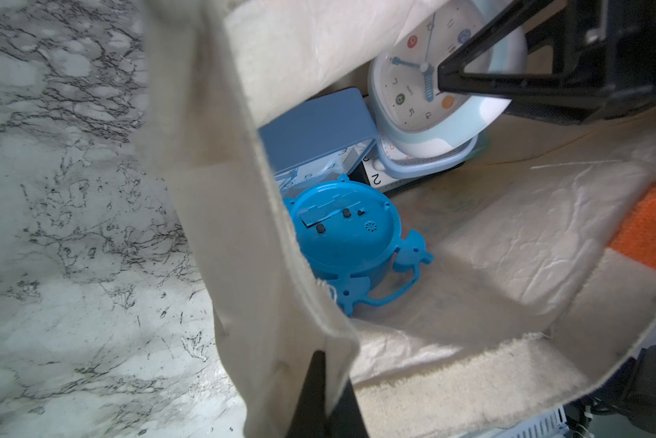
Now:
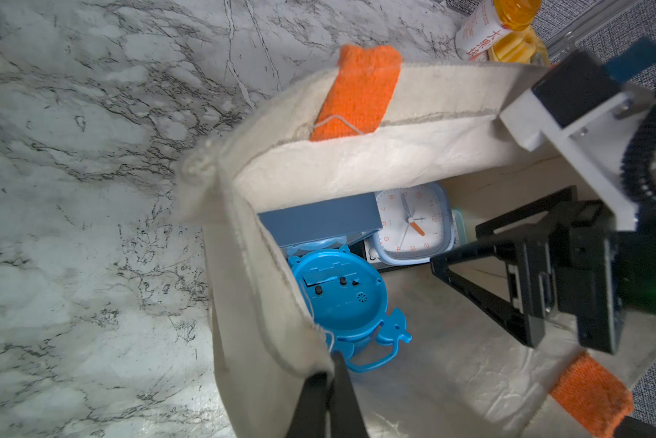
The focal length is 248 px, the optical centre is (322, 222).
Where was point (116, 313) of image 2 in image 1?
[35, 284]
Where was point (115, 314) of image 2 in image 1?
[35, 285]
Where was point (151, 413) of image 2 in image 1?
[95, 386]
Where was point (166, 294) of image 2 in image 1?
[93, 259]
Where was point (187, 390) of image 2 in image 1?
[134, 360]
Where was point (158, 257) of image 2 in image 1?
[77, 218]
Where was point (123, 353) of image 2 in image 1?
[52, 326]
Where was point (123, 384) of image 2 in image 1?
[58, 358]
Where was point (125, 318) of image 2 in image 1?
[48, 289]
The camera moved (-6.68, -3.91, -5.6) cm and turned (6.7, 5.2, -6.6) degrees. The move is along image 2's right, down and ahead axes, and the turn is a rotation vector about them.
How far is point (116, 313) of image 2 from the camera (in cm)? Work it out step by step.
In image 1: (35, 284)
Lens distortion: small
With the camera's turn undone = (35, 284) rotated by (-6.7, -5.2, 6.6) degrees = (-43, 285)
Parallax in x = -43 - 116 = -159 px
Pixels from centre = -43 - 322 = -365 px
Depth = (focal length * move right - pixels from centre * move ahead) / parallax = (248 * (-6.68) - (-365) * (-5.6)) / (-159) = (-1656.64 - 2044) / (-159) = -3700.64 / (-159) = 23.3 cm
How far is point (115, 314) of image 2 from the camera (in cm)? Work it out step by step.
In image 1: (35, 285)
Lens distortion: small
With the camera's turn undone = (35, 285) rotated by (-6.7, -5.2, 6.6) degrees = (-43, 286)
Parallax in x = -43 - 115 = -158 px
Pixels from centre = -43 - 322 = -365 px
Depth = (focal length * move right - pixels from centre * move ahead) / parallax = (248 * (-6.68) - (-365) * (-5.6)) / (-158) = (-1656.64 - 2044) / (-158) = -3700.64 / (-158) = 23.4 cm
